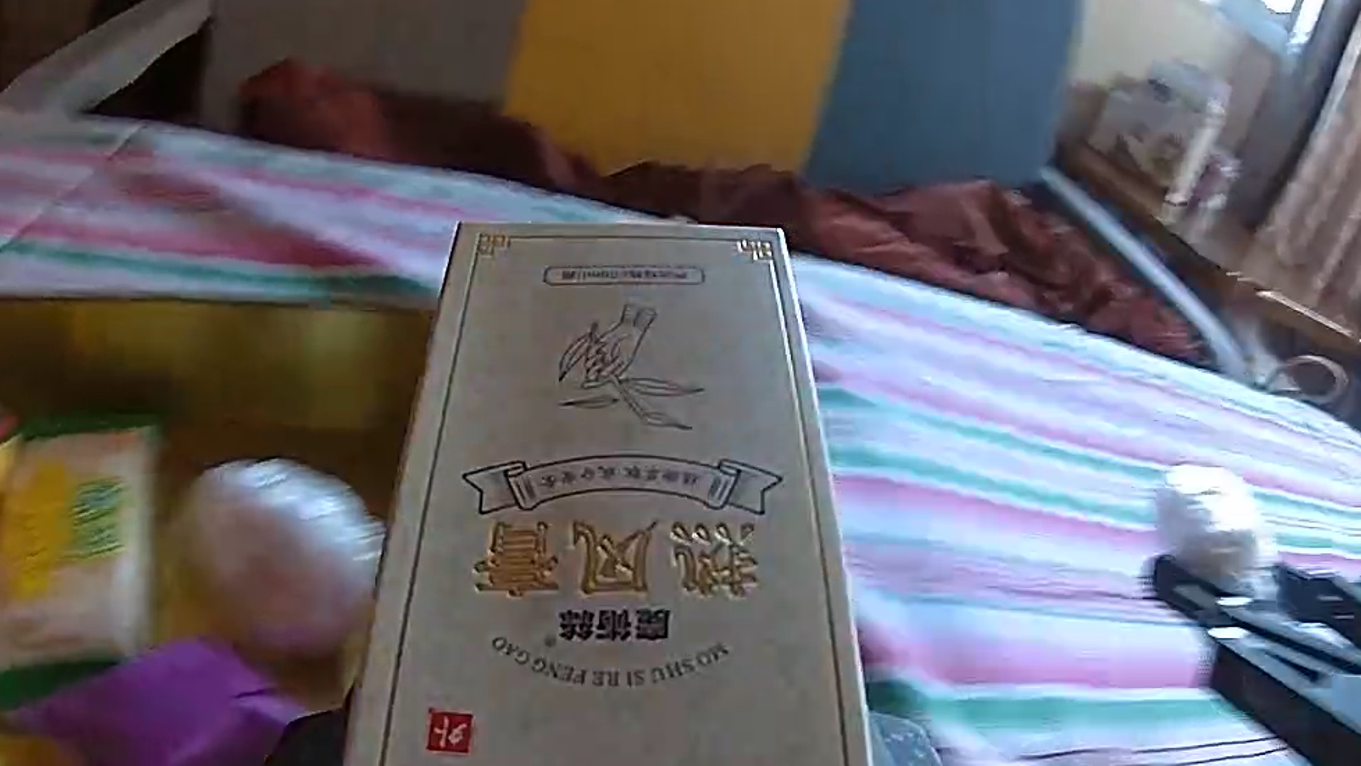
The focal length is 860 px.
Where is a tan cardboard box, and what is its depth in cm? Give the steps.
Position in the image: (615, 598)
Opposite edges: (378, 580), (847, 592)
Span in pixels = sqrt((847 - 378)**2 + (592 - 580)**2) = 469 px
Actual span ~ 4.8 cm
Distance from the camera = focal length * actual span / span in pixels = 860 * 4.8 / 469 = 8.8 cm
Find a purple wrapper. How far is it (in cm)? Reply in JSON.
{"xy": [163, 716], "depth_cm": 15.8}
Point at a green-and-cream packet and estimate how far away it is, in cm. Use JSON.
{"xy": [72, 549], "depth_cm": 20.1}
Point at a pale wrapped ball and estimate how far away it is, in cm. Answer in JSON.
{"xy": [267, 563], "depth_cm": 20.9}
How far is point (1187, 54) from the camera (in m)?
1.265
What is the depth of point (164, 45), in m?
0.741
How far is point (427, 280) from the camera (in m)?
0.382
